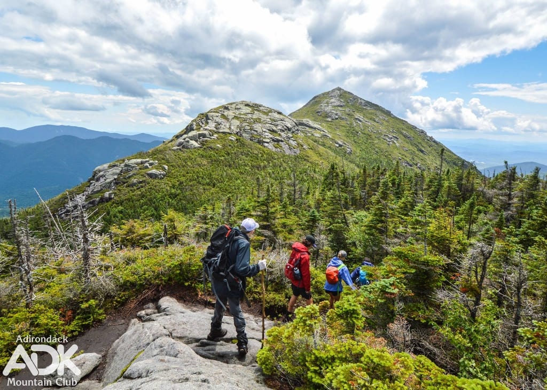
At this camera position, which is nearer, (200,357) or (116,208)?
(200,357)

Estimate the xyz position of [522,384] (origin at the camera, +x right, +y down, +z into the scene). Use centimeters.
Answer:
(444, 337, 443)

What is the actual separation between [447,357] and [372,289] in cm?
230

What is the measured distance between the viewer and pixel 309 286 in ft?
23.3

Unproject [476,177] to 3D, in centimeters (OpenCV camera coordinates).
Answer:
(4237, -373, 5188)

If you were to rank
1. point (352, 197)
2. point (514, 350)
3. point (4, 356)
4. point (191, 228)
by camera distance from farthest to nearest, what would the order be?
point (352, 197) → point (191, 228) → point (4, 356) → point (514, 350)

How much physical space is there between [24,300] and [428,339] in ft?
41.7

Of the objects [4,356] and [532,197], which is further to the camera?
[532,197]

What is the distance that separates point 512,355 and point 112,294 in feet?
35.0

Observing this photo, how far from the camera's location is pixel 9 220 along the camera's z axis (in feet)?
31.6

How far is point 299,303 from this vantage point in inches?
349

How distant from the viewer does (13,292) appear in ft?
31.3

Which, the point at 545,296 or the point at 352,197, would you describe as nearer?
the point at 545,296

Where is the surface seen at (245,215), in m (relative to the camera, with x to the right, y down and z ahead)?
(-2.72, 2.00, 24.16)

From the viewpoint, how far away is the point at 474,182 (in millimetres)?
48250

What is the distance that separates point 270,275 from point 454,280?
617cm

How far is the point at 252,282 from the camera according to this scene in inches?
367

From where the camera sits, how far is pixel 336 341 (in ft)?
14.3

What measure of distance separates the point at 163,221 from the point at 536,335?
2109 centimetres

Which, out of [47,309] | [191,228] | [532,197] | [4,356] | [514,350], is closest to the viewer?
[514,350]

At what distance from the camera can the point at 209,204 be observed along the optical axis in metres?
71.8

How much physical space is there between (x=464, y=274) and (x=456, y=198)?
45.8m

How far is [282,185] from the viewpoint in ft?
209
